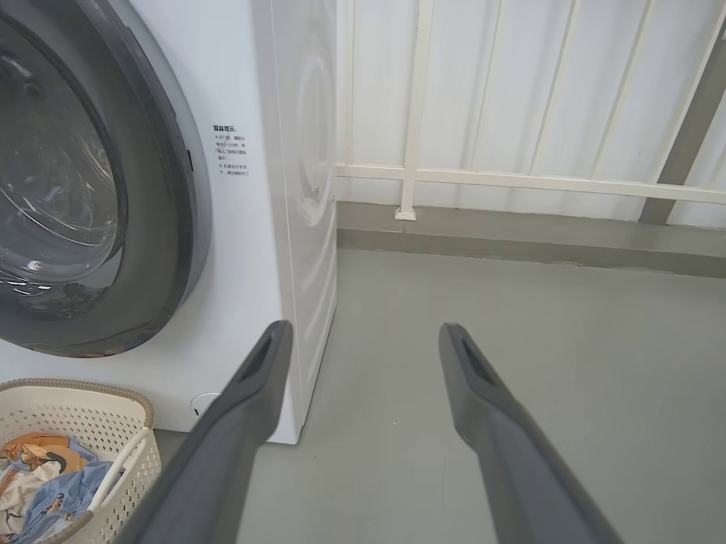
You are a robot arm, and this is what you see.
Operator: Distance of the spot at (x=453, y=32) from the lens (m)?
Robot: 1.101 meters
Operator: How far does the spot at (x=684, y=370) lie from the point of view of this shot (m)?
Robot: 0.793 meters
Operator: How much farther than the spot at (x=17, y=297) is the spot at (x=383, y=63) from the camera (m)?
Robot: 0.676 meters
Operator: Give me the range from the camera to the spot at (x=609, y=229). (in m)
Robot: 1.282 meters
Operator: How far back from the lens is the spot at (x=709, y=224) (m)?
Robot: 1.290 meters
